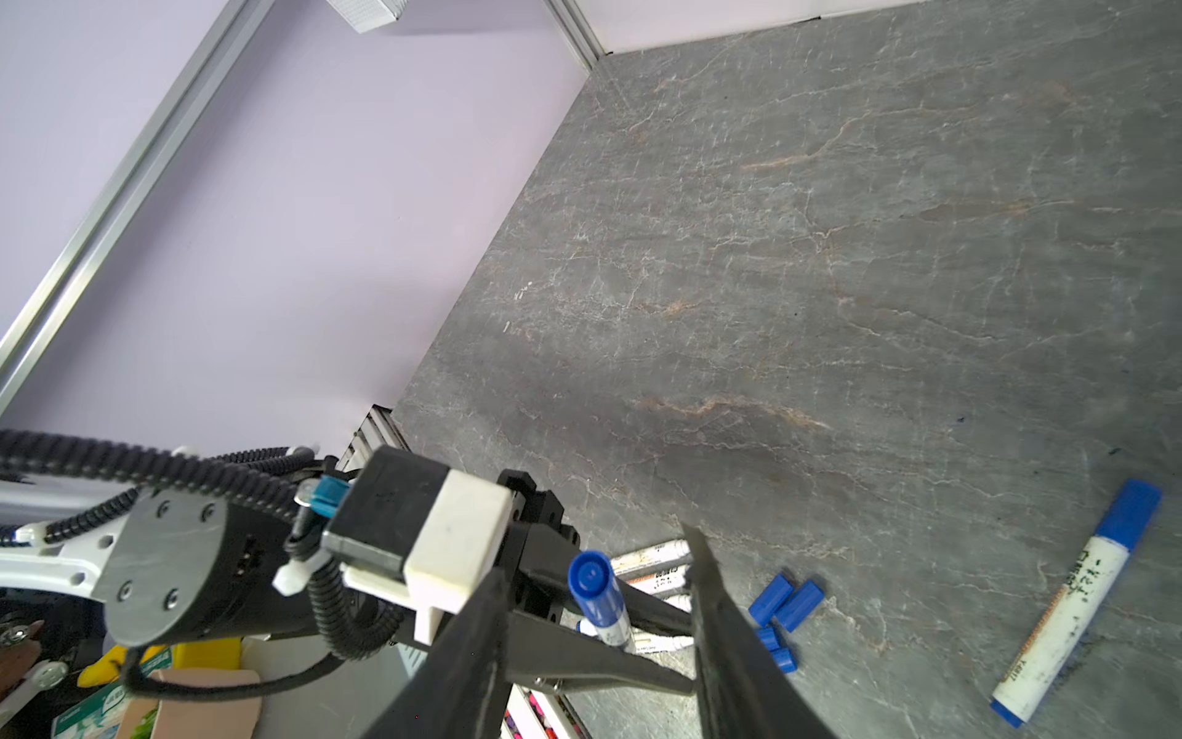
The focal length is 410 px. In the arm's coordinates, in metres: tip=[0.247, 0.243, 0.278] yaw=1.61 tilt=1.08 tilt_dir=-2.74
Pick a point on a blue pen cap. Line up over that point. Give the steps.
Blue pen cap: pixel (593, 583)
Spot straight below the gripper: (806, 594)
Offset right in the image ≈ -0.013 m
Offset up in the image ≈ 0.003 m
Image right, in the arm's axes = (cos(yaw), sin(yaw)) = (cos(1.61), sin(1.61)) = (-0.039, 0.999)
Image up, in the arm's axes = (-sin(yaw), cos(yaw)) = (-0.999, -0.039)
Move = offset right * image right + offset up * image up = -0.013 * (-0.039, 0.999) + 0.003 * (-0.999, -0.039) = (-0.002, -0.013) m
New position = tip + move = (0.247, 0.243) + (-0.002, -0.013) = (0.245, 0.230) m
Distance to move = sqrt((-0.002)^2 + (-0.013)^2) = 0.013 m
Lined up before the move (within 0.02 m)? 0.013 < 0.02, so yes
